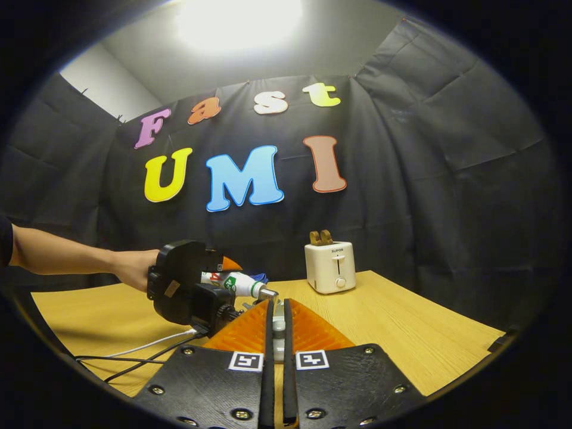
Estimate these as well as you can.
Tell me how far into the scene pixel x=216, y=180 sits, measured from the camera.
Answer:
82.7cm
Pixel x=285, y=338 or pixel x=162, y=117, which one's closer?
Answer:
pixel x=285, y=338
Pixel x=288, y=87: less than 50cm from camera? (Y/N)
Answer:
N
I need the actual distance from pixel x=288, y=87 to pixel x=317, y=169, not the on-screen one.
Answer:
74.1cm
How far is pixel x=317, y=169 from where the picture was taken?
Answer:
82.9cm
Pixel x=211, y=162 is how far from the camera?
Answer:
85.0cm
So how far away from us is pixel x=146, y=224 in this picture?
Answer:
78.4cm
